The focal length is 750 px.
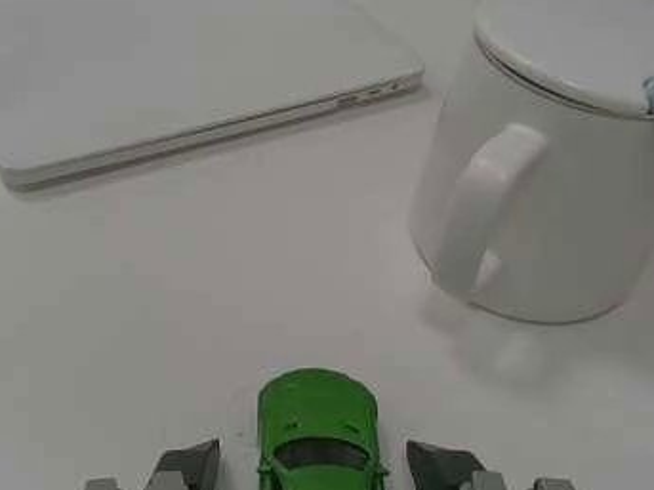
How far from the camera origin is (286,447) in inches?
8.02

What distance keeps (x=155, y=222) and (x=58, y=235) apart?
37mm

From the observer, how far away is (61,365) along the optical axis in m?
0.23

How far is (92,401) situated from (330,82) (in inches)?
7.60

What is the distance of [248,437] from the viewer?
224 millimetres

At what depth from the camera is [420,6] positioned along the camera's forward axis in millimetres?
442

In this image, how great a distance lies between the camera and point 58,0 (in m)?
0.38

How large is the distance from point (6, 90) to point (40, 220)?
7.9 cm

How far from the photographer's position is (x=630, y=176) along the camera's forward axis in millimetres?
230

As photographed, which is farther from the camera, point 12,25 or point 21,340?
point 12,25

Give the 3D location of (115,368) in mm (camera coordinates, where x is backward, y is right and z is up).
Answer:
(-236, -69, -40)

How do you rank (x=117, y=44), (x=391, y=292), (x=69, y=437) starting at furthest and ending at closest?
(x=117, y=44) → (x=391, y=292) → (x=69, y=437)

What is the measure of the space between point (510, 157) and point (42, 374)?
0.16 m

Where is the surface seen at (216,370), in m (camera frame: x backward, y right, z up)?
(-0.241, -0.036, -0.041)

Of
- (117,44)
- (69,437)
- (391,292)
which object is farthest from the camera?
(117,44)

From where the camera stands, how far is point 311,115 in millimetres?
349

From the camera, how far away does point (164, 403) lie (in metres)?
0.23

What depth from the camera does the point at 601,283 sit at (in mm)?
262

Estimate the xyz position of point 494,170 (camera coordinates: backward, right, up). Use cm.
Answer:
(-21.5, 4.7, 2.1)

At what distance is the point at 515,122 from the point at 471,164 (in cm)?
2.2

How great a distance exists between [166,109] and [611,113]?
18.7 centimetres

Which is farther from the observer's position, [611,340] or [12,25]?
[12,25]

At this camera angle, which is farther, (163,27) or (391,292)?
(163,27)
